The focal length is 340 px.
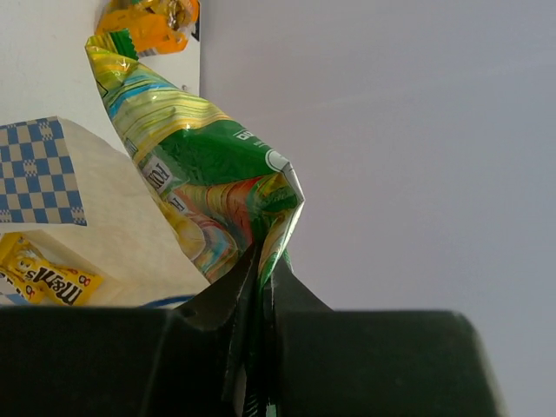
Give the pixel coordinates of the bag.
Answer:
[87, 208]

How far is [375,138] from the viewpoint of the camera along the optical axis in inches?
25.65

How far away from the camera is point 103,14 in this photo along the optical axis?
1.876 ft

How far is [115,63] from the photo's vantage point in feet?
0.397

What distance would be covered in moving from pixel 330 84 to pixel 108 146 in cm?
55.0

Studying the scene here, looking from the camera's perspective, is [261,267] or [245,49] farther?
[245,49]

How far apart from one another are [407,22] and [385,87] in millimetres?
132

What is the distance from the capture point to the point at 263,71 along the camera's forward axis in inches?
30.45

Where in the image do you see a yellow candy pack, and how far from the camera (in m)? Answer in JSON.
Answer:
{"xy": [48, 278], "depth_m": 0.444}

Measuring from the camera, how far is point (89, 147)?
23.7 centimetres

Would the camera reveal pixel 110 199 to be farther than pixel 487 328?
No

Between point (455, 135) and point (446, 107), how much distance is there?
0.056m

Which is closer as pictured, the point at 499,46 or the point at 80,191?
the point at 80,191

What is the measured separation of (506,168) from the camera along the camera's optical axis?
1.833ft

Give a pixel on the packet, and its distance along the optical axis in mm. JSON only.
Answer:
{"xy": [208, 174], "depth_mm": 124}

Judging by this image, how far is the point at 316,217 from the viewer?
2.238 ft

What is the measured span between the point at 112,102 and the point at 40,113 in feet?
1.507

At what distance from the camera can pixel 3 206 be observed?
23.9cm

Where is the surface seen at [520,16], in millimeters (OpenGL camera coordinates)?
(412, 334, -573)

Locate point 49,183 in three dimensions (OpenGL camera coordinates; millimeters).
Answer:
(-160, 21, -235)
